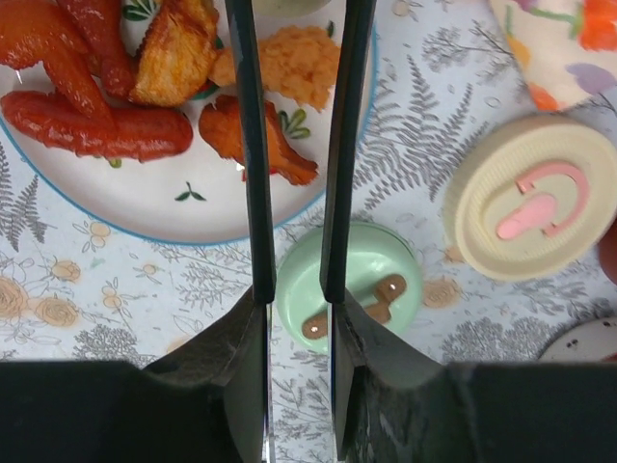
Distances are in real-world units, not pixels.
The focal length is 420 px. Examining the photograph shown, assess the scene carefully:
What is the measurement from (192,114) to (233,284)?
127 millimetres

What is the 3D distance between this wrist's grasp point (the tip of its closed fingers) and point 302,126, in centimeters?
13.0

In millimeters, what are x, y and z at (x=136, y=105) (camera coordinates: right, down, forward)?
(-94, -68, 225)

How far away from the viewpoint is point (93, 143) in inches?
8.54

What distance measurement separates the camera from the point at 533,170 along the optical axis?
269 millimetres

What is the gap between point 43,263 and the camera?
286 millimetres

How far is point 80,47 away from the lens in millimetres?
200

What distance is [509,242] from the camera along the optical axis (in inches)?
11.53

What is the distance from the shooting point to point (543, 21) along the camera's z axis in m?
0.208

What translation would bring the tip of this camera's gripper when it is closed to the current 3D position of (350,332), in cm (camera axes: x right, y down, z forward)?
(1.2, 0.2, -5.7)

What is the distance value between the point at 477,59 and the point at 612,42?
0.066 metres

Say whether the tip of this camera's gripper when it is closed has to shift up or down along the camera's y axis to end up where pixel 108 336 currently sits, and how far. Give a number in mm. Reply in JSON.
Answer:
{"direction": "down", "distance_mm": 62}

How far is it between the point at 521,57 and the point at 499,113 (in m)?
0.041

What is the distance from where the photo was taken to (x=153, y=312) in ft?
1.029

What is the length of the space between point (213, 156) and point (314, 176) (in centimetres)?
6.3

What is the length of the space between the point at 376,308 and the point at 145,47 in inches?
8.07

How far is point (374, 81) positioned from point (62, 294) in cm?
26.0

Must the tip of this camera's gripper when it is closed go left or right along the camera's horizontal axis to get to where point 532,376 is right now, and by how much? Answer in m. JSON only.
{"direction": "right", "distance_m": 0.021}

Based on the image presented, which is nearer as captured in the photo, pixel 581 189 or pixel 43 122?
pixel 43 122

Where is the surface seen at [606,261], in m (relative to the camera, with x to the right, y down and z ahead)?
(0.221, 0.023, 0.309)

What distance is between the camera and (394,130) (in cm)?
26.5

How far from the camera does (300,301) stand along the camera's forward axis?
29.3 cm

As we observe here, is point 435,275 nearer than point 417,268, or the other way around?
point 417,268

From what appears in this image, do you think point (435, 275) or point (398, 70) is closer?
point (398, 70)

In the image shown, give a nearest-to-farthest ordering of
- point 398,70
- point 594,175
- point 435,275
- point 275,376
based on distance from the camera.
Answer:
point 398,70 < point 594,175 < point 435,275 < point 275,376

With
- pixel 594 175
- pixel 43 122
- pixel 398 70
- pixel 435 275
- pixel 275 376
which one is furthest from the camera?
pixel 275 376

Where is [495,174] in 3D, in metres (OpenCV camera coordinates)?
(0.120, -0.037, 0.270)
